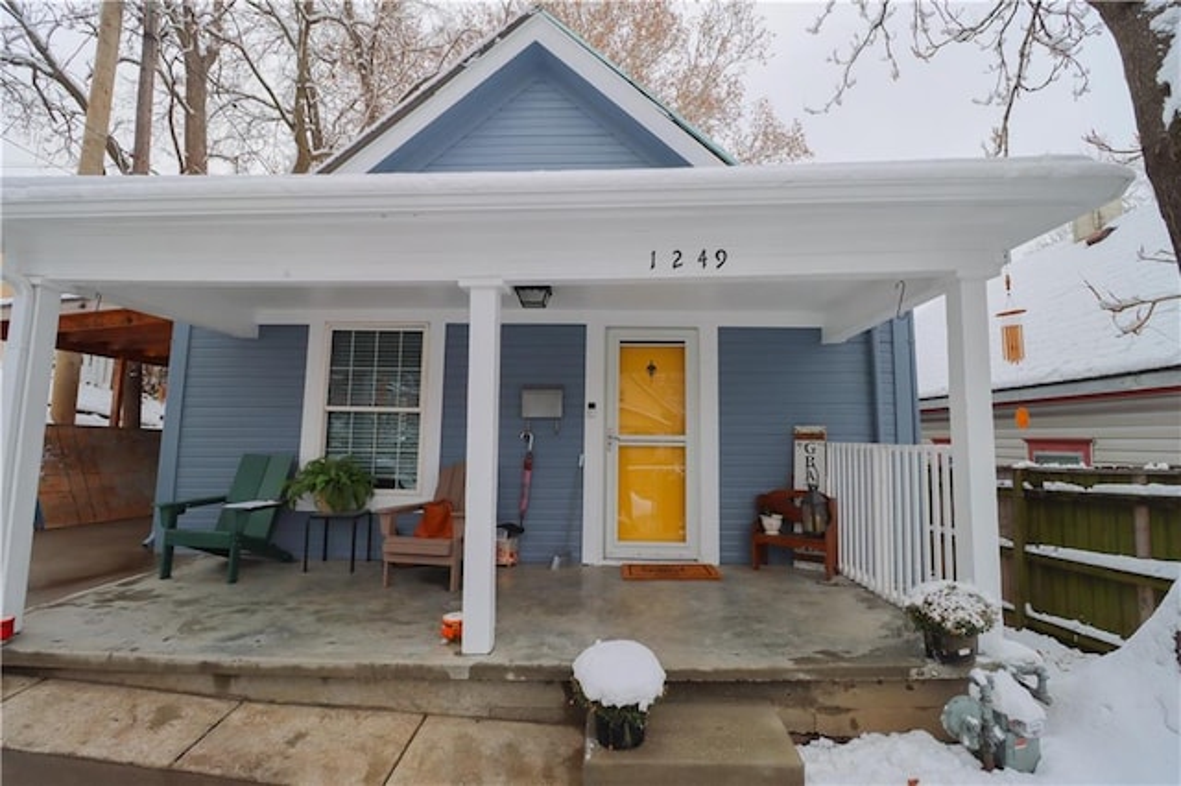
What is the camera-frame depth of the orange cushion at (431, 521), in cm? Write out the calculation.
Edges: (414, 529), (453, 529)
Actual span across the line of sight ~ 30.4 cm
Apparent span = 453 - 414 = 39 px
Focal length ~ 560 px
Distance = focal length * actual span / apparent span = 560 * 30.4 / 39 = 436.5 cm
